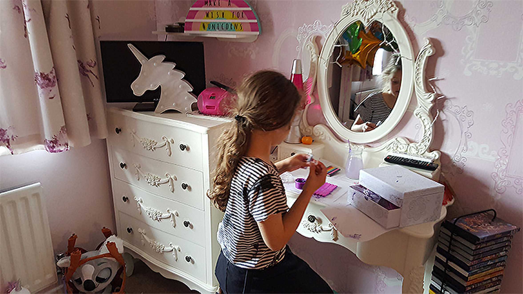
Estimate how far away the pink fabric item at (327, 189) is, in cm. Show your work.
Opposite edges: (313, 195), (337, 186)
True size parallel to the image plane: about 9.7 cm
Size in pixels = sqrt((337 - 313)^2 + (195 - 186)^2) = 26 px
Focal length: about 370 px
Depth = focal length * true size / size in pixels = 370 * 9.7 / 26 = 138.0 cm
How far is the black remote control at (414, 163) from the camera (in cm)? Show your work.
Opposite edges: (384, 158), (437, 167)
True size parallel to the image plane: about 21.0 cm
Size in pixels = sqrt((437 - 384)^2 + (167 - 158)^2) = 54 px
Depth = focal length * true size / size in pixels = 370 * 21.0 / 54 = 143.9 cm
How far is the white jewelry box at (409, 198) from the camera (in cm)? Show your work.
Opposite edges: (358, 177), (440, 214)
True size parallel to the image plane: about 29.4 cm
Size in pixels = sqrt((440 - 358)^2 + (214 - 177)^2) = 90 px
Depth = focal length * true size / size in pixels = 370 * 29.4 / 90 = 120.9 cm
